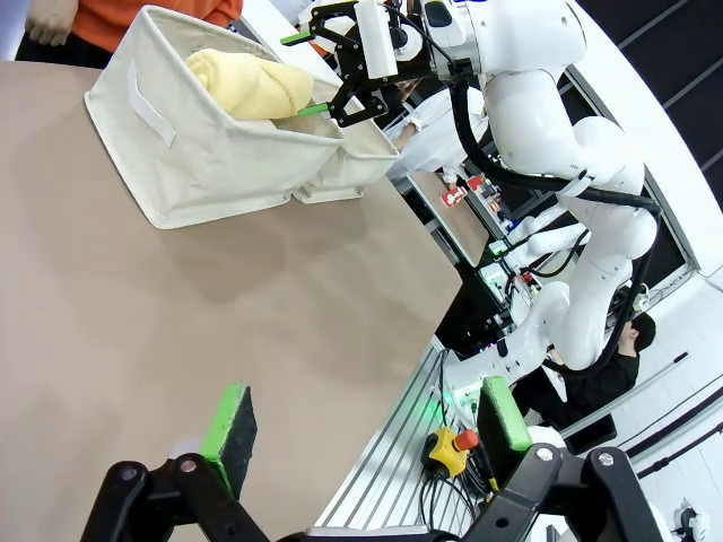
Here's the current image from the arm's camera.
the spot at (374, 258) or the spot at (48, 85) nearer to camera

the spot at (48, 85)

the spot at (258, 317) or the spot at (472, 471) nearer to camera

the spot at (258, 317)

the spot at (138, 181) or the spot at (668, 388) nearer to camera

the spot at (138, 181)

